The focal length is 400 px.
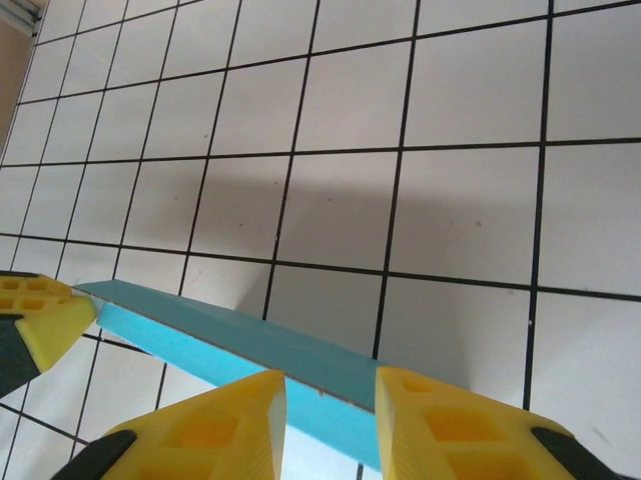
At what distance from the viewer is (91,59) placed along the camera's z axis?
535 mm

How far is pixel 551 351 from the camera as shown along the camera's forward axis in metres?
0.243

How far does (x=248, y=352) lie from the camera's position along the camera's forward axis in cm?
17.8

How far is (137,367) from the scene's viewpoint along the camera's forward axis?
38.3 cm

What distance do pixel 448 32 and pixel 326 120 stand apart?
0.121 m

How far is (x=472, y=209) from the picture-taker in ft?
0.923

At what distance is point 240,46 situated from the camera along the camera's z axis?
16.41 inches

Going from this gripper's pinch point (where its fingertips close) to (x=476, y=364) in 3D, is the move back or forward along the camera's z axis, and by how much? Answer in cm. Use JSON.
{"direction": "forward", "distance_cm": 16.6}

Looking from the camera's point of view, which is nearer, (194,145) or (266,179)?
(266,179)

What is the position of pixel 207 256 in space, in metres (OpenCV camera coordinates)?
(-0.107, 0.012, 0.376)

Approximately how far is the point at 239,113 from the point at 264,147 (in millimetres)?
54

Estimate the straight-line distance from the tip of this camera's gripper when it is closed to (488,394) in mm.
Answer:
201

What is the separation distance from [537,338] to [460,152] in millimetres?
140

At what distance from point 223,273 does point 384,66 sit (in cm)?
23.1

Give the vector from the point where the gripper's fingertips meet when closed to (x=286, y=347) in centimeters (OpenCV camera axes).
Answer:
(-1.8, 1.5, 9.6)

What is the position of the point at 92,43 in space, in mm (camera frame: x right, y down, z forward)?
(-315, -278, 542)

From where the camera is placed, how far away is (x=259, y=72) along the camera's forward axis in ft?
1.303

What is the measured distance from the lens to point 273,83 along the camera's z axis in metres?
0.386

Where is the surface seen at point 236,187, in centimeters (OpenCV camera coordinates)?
(-8.0, -5.4, 37.8)

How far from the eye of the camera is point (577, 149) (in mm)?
260

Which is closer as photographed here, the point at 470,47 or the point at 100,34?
the point at 470,47

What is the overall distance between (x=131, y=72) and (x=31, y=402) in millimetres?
406

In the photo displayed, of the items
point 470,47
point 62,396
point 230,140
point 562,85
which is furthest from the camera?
point 62,396

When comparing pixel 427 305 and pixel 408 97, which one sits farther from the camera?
pixel 408 97

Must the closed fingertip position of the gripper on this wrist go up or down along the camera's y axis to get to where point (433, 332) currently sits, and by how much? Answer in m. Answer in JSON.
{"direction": "down", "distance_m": 0.027}

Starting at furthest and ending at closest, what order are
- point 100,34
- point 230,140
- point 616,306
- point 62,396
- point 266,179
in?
point 100,34
point 62,396
point 230,140
point 266,179
point 616,306

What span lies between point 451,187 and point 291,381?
0.197 metres
